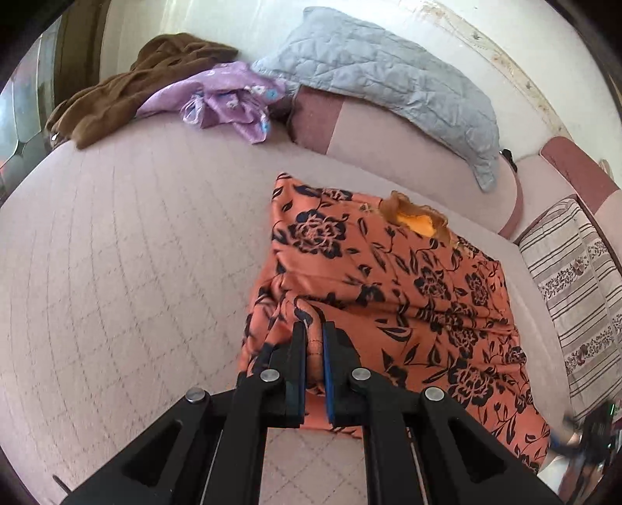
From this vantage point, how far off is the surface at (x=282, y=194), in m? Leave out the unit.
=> 0.280
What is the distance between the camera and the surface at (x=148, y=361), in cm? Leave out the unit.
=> 14.2
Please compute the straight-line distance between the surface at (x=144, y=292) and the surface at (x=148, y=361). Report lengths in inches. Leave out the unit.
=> 2.4
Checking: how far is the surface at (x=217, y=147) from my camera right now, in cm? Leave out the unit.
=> 33.9
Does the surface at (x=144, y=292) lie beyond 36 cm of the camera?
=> No
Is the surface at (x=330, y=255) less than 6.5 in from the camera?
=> No
